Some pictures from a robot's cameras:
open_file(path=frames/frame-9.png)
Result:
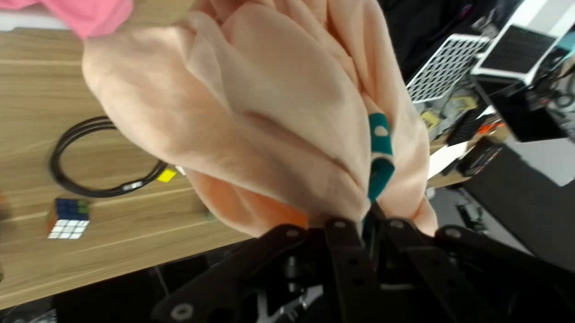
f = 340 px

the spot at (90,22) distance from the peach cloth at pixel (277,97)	36.8 centimetres
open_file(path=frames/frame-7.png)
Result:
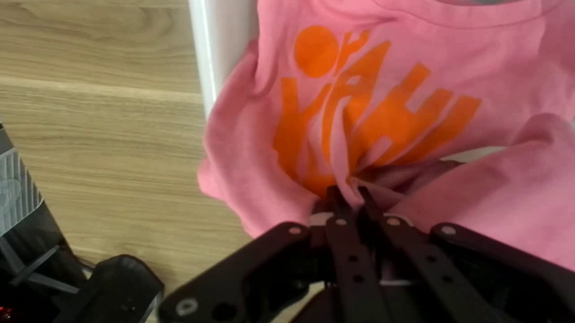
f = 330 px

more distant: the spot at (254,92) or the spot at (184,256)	the spot at (184,256)
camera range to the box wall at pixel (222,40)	19.2 centimetres
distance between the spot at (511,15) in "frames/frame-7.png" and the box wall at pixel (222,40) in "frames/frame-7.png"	16.3 centimetres
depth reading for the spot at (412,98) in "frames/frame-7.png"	18.5 centimetres
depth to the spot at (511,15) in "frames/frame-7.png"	18.3 centimetres
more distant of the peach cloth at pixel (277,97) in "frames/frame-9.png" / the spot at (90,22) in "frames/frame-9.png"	the spot at (90,22) in "frames/frame-9.png"
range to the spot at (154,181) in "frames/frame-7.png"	40.9 centimetres
